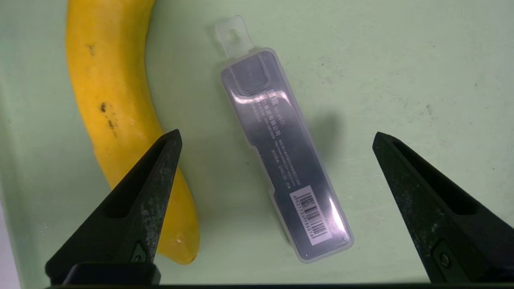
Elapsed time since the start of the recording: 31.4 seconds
(1) Find the depth of the yellow banana near column 117, row 121. Answer in cm.
Solution: 13
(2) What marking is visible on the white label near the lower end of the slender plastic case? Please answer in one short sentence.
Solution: The white label bears a barcode of dark lines.
(3) Figure out the length of the barcode near column 311, row 215. Answer in cm.
Solution: 3
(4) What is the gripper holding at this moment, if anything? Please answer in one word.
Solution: Nothing
(5) Camera distance of the barcode near column 311, row 215? Answer in cm.
Solution: 15
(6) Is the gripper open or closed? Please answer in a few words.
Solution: The gripper is open.
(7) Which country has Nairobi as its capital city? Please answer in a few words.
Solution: Kenya, in East Africa
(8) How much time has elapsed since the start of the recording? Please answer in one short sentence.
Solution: The elapsed time is 31.4 seconds.
